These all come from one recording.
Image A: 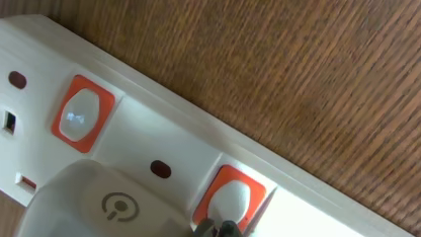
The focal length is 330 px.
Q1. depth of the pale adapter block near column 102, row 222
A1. 82 mm

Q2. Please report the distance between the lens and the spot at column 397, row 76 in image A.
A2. 95 mm

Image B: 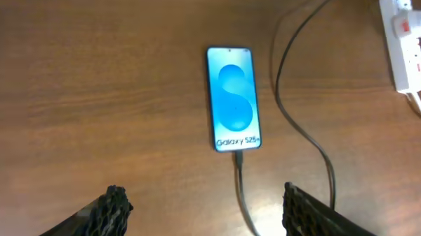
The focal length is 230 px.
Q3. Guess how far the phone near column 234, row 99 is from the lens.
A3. 340 mm

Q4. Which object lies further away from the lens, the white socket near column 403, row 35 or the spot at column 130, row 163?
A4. the white socket near column 403, row 35

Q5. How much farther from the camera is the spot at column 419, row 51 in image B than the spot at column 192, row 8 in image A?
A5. 357 mm

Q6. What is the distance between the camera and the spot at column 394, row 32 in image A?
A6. 91 mm

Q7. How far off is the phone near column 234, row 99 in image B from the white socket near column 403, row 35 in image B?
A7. 369 mm

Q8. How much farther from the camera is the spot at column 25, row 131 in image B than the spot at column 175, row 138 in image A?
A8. 163 mm

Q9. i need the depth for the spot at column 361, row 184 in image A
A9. 110 mm

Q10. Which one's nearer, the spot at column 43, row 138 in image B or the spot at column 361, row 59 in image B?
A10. the spot at column 43, row 138 in image B

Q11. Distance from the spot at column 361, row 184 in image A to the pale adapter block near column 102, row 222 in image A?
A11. 83 mm

